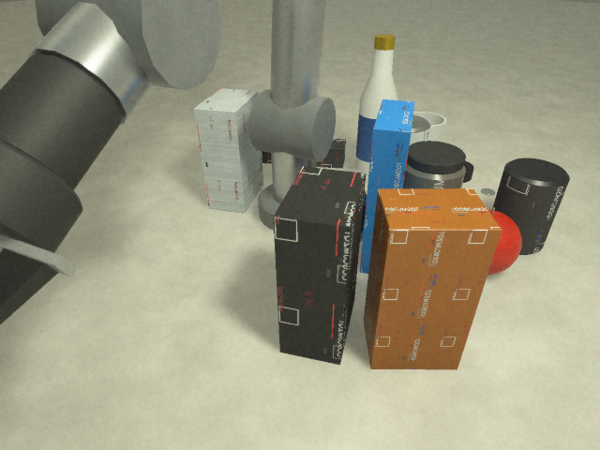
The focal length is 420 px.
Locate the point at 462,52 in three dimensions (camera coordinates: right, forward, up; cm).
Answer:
(60.1, 155.7, 63.9)

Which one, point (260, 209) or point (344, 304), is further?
point (260, 209)

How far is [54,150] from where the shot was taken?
22.9 cm

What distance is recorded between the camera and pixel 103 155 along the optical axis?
0.83 metres

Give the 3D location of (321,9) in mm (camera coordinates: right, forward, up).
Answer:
(24, 487, 249)

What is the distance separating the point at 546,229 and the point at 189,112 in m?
0.82

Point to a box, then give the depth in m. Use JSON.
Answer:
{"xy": [426, 276], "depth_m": 0.345}

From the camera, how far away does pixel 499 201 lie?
1.803 feet

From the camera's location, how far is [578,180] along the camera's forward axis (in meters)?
0.73

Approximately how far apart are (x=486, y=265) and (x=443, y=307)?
5.3cm

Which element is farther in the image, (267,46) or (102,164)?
(267,46)

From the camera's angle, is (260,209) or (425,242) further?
(260,209)

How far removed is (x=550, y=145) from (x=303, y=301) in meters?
0.73

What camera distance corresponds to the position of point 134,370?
16.31 inches

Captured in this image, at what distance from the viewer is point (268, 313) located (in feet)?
1.56

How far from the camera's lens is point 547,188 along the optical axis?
50.0 centimetres

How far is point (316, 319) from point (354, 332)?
82 millimetres

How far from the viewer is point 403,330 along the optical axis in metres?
0.38
